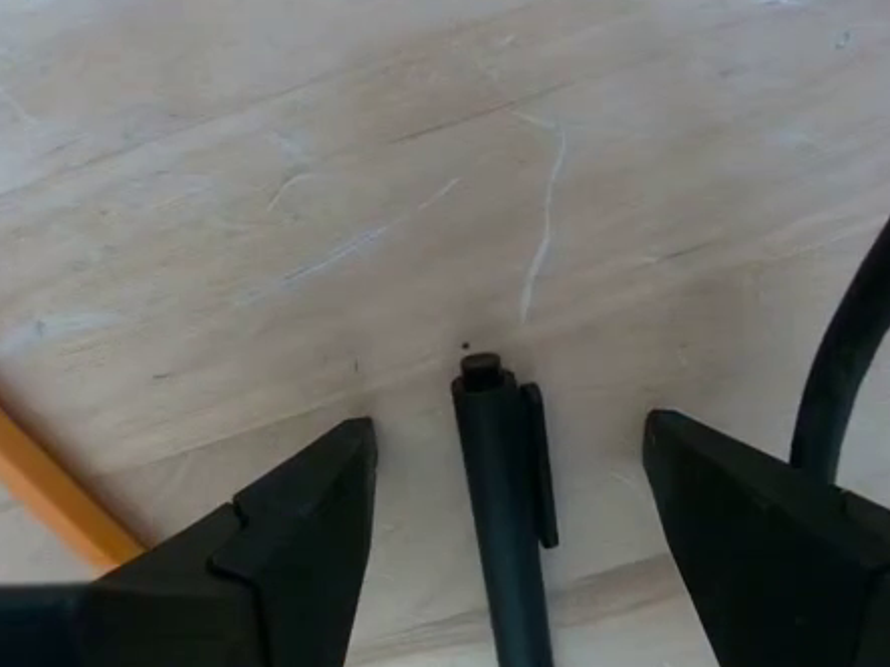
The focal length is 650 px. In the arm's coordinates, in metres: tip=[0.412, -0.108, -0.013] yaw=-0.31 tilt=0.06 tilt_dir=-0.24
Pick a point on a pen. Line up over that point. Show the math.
Pen: at (501, 517)
Spot straight below the gripper: (507, 435)
Error right in the image ≈ -0.002 m
Error up in the image ≈ -0.006 m
Image right, in the arm's axes = (cos(yaw), sin(yaw)) = (cos(-0.31), sin(-0.31)) = (0.952, -0.305)
Image up, in the arm's axes = (-sin(yaw), cos(yaw)) = (0.305, 0.952)
Move = error right × image right + error up × image up = -0.002 × (0.952, -0.305) + (-0.006) × (0.305, 0.952) = (-0.004, -0.005) m
Goal = tip + move = (0.412, -0.108) + (-0.004, -0.005) = (0.408, -0.113) m
Length of the move = √((-0.004)² + (-0.005)²) = 0.006 m
Already lined up (within 0.02 m)? 0.006 < 0.02, so yes
